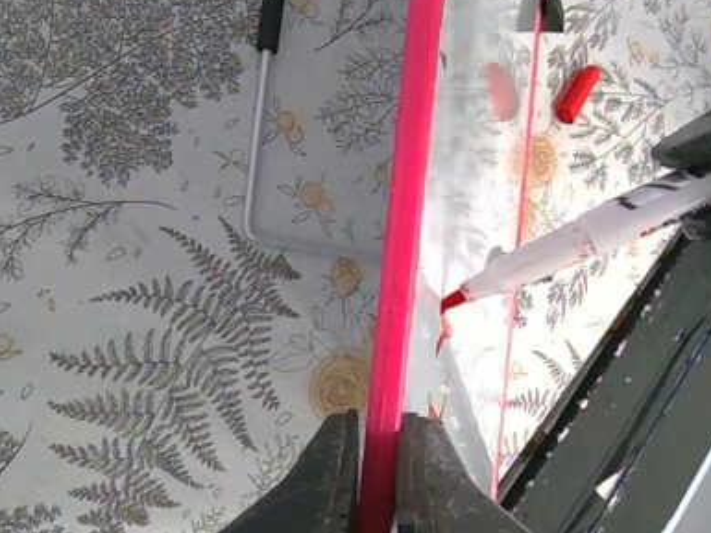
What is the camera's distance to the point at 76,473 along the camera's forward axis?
0.33 meters

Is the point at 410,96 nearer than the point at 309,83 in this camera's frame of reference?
Yes

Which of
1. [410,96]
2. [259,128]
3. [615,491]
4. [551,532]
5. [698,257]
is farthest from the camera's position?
[698,257]

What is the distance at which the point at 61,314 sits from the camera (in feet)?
1.09

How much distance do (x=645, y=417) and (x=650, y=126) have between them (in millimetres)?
196

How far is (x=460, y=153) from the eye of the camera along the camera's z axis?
446 millimetres

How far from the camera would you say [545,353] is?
0.47 m

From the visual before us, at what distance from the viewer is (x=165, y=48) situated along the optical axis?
364 millimetres

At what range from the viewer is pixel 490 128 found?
0.46m

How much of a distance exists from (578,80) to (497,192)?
0.10 metres

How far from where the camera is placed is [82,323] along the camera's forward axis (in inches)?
13.24

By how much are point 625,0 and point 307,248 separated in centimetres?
29.2

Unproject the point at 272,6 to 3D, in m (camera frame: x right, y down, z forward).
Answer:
(-0.038, -0.122, 0.389)

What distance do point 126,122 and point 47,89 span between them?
1.31 inches

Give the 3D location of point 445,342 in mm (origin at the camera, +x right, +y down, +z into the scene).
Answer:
(50, 42, 431)

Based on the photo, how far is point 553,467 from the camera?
1.540 feet

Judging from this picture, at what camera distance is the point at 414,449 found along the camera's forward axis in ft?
0.38

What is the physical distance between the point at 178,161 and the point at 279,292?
7.6 centimetres

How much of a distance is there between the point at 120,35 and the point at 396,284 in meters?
0.26

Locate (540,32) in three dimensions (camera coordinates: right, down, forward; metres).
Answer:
(0.111, -0.140, 0.483)

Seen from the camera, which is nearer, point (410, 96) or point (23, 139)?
point (410, 96)

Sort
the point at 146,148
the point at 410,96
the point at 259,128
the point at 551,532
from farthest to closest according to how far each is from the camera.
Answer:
the point at 551,532, the point at 259,128, the point at 146,148, the point at 410,96
